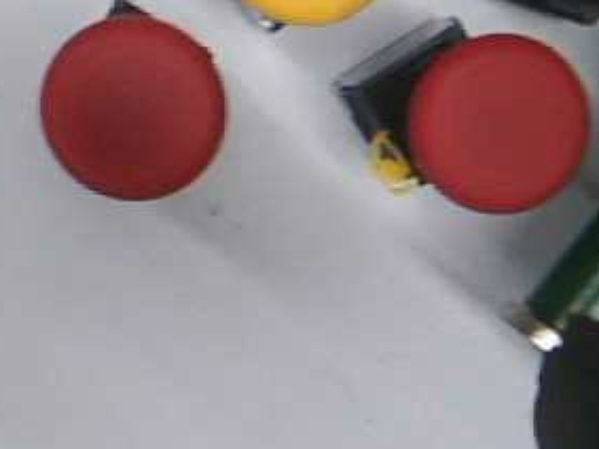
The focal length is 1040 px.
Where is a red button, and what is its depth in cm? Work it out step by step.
Pixel: (134, 94)
Edge pixels: (41, 106), (225, 106)
Size in pixels = 225 − 41 = 184 px
True size ≈ 3.7 cm
Distance from the camera = focal length × true size / size in pixels = 1040 × 3.7 / 184 = 20.9 cm
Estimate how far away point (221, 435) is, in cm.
29.8
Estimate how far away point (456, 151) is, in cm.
21.6
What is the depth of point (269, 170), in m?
0.289
